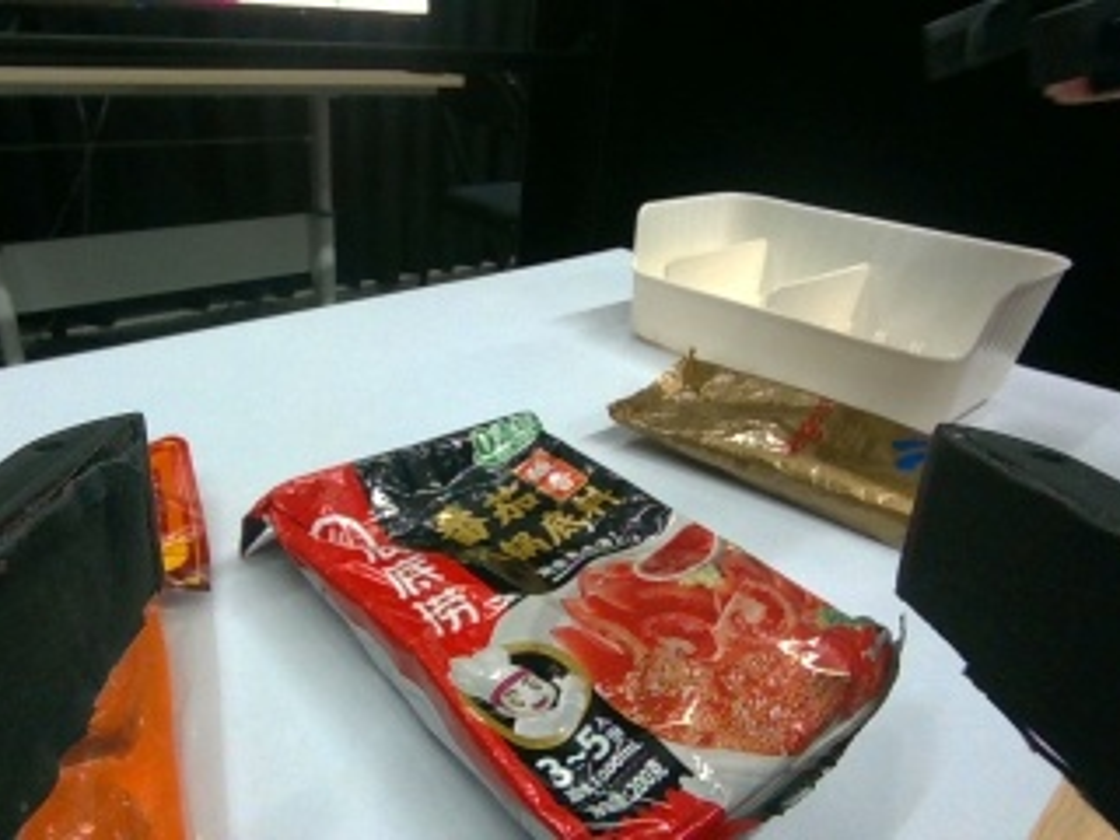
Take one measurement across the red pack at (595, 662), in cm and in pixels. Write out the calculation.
Actual size ≈ 19.8 cm
Endpoints: (294, 480), (800, 786)
Size in the image = sqrt((800 - 294)^2 + (786 - 480)^2) = 591 px
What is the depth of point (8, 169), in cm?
175.6
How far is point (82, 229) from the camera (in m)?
1.901
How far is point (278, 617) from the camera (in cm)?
27.8
